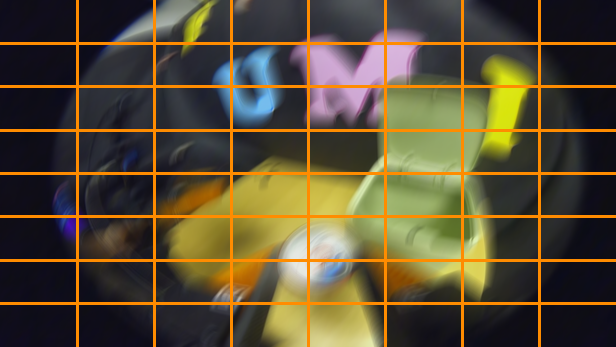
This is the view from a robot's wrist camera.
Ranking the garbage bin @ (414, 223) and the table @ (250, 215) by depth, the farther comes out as the table.
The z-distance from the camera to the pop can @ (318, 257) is 0.12 m.
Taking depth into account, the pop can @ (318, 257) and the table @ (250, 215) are 0.59 m apart.
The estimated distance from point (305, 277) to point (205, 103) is 0.85 m.
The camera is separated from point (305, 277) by 0.11 m.
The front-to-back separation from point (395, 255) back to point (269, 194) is 0.56 m.
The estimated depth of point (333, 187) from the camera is 0.73 m.
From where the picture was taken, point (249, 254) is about 0.48 m away.
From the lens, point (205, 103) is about 0.66 m away.
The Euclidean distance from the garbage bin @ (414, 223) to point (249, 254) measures 0.49 m.
